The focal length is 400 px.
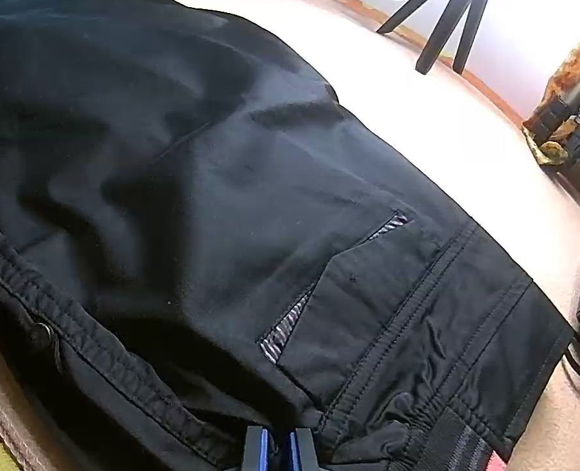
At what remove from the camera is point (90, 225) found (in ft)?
0.445

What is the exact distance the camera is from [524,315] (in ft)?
0.505

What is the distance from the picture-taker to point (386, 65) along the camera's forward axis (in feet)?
1.217

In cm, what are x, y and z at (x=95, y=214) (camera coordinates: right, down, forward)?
(-7.3, -1.1, 13.9)

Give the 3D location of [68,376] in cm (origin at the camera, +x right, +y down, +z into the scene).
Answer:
(-6.5, 3.8, 9.8)

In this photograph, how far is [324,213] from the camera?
0.159 metres

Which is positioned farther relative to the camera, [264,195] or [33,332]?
[264,195]

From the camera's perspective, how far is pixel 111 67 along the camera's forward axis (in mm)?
195

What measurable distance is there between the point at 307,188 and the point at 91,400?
11.5 cm

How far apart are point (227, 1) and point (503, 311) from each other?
39.2cm

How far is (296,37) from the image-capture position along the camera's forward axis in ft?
1.142

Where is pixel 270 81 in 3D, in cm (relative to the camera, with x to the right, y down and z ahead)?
(-1.0, -8.8, 21.3)

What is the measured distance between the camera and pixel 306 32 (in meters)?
0.365

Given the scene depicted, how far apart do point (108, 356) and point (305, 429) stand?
62 mm

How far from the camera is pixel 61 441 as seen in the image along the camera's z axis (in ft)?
0.316

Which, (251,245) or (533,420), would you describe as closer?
(251,245)

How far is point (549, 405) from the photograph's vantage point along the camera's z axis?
0.188 metres

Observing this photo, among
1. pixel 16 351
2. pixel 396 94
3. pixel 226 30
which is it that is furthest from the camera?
pixel 396 94

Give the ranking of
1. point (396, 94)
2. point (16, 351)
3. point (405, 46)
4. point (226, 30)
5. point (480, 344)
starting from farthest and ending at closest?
point (405, 46), point (396, 94), point (226, 30), point (480, 344), point (16, 351)

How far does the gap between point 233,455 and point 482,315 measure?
11.3cm

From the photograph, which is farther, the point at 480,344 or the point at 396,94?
the point at 396,94

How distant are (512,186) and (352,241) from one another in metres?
0.248

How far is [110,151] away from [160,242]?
5.8 centimetres
